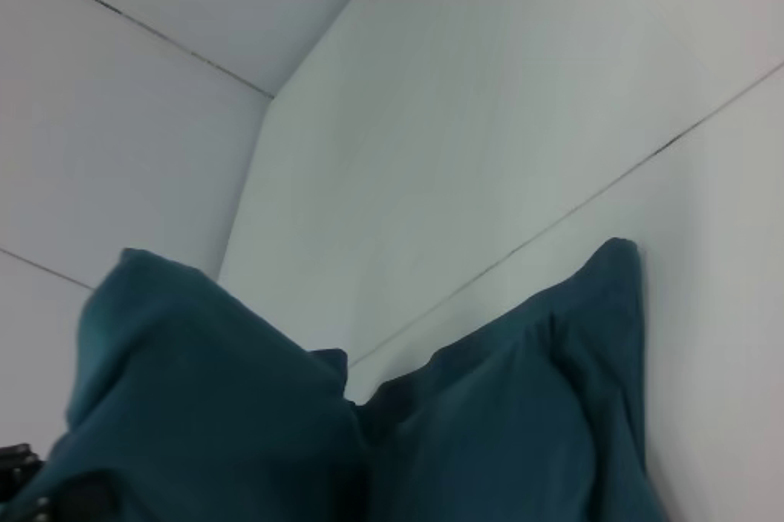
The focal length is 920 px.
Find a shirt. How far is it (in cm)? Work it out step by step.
Pixel: (481, 466)
Endpoints: (66, 428), (643, 428)
Apparent span = 643 − 66 = 577 px
Real span ≈ 25.9 cm
Distance = focal length × real span / apparent span = 920 × 25.9 / 577 = 41.3 cm
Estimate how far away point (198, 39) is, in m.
1.23
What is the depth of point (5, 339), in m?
1.00
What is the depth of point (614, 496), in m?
0.37
